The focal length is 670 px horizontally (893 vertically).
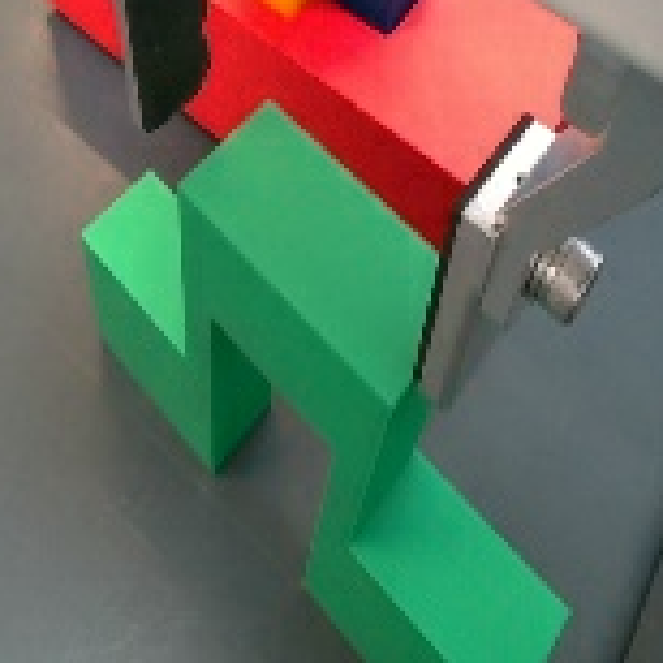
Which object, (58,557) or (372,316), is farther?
(58,557)

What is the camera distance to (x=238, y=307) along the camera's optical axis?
6.09 inches

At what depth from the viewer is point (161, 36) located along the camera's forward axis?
160 mm

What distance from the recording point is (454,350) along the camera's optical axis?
128mm

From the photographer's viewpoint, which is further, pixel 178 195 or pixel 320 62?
pixel 320 62

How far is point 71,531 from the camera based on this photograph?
211 millimetres

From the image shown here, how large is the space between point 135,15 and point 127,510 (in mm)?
121

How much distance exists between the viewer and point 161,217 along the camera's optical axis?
21.4cm

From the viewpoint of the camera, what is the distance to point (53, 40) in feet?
1.009

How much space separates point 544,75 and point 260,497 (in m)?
0.151

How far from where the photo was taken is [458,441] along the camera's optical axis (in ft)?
0.806

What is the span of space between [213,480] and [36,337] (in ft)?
0.259

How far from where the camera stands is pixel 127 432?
0.749 ft

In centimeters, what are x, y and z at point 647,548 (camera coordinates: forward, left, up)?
(23.8, -10.7, -5.6)

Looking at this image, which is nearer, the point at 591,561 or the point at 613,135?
the point at 613,135

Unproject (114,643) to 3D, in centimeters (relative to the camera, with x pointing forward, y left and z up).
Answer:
(19.8, 6.7, -7.2)

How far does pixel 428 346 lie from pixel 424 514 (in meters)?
0.060

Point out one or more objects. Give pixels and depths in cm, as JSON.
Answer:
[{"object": "board", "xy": [368, 83], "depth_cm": 23.8}]
